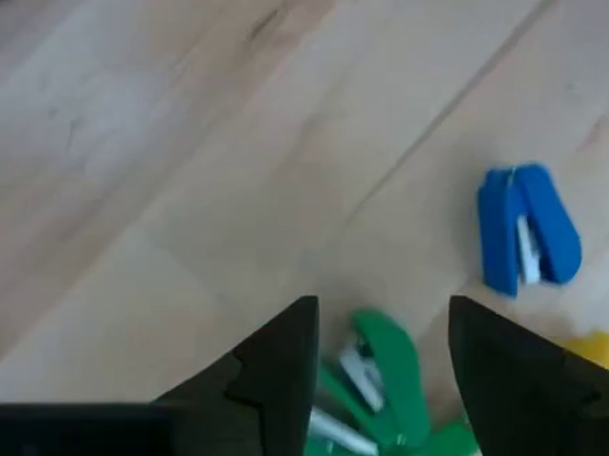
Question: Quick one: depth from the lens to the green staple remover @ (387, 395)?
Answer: From where the picture was taken, the green staple remover @ (387, 395) is about 119 mm away.

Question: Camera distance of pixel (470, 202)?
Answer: The range from the camera to pixel (470, 202) is 135 mm.

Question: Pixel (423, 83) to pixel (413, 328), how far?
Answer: In the real scene, pixel (423, 83) and pixel (413, 328) are separated by 75 mm, point to point.

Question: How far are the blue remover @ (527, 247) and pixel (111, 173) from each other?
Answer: distance from the blue remover @ (527, 247) to pixel (111, 173) is roughly 118 mm

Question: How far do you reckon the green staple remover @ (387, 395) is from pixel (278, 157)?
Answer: A string stretched from the green staple remover @ (387, 395) to pixel (278, 157) would measure 73 mm.

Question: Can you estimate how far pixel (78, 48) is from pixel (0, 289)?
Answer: Pixel (78, 48) lies at a distance from pixel (0, 289) of about 63 mm.

